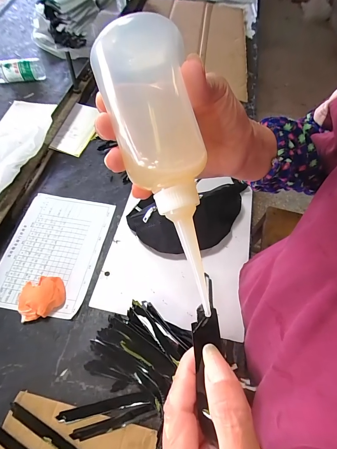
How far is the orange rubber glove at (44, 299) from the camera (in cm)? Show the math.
Endpoints: (18, 299), (65, 299)
Actual span ≈ 9.4 cm
Span in pixels = 65 − 18 = 47 px
Focal length ≈ 260 px
Distance from the camera = focal length × actual span ÷ span in pixels = 260 × 9.4 ÷ 47 = 52.0 cm
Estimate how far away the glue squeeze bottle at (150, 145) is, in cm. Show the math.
Endpoints: (144, 11), (207, 317)
Actual span ≈ 19.3 cm
Span in pixels = √((207 − 144)² + (317 − 11)²) = 312 px
Distance from the camera = focal length × actual span ÷ span in pixels = 260 × 19.3 ÷ 312 = 16.1 cm
